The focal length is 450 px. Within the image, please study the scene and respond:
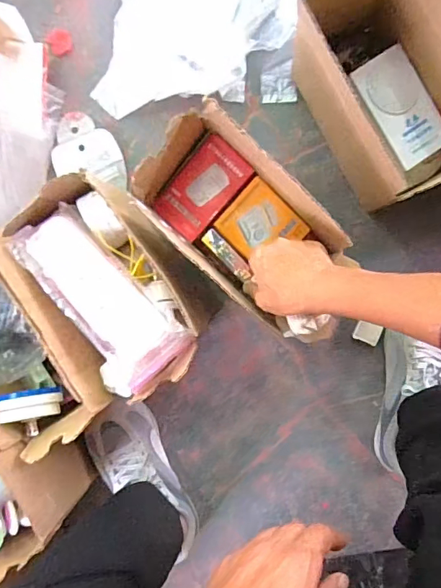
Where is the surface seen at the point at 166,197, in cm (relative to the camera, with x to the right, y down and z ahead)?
(-5.5, -9.9, 50.5)

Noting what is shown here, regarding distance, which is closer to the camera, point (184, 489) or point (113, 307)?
point (113, 307)

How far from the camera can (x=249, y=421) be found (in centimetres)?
61.3

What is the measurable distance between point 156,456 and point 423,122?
51.5 cm

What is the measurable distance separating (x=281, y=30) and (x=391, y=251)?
29.3 cm

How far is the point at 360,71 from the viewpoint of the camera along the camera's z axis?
0.521 meters

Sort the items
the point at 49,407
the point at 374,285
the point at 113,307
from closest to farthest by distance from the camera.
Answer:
the point at 374,285 → the point at 113,307 → the point at 49,407

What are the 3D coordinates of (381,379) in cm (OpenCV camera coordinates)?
(22.3, 11.9, 58.3)

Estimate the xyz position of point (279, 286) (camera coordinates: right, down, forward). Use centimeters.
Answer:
(5.3, -0.4, 39.4)

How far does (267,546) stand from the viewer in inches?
9.44

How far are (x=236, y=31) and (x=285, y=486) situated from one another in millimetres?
596

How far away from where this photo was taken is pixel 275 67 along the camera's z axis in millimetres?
593

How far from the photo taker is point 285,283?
390mm

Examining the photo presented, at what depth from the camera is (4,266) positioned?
17.62 inches

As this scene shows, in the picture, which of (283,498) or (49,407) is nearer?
(49,407)

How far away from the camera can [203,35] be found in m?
0.572

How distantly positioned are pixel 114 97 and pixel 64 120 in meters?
0.071

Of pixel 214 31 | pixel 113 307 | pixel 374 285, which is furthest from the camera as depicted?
pixel 214 31

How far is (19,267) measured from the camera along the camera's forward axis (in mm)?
459

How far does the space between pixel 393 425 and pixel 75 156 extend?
52.3cm

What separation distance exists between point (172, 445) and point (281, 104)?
18.66 inches

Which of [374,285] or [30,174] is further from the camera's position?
[30,174]

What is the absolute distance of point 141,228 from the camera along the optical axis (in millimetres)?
465
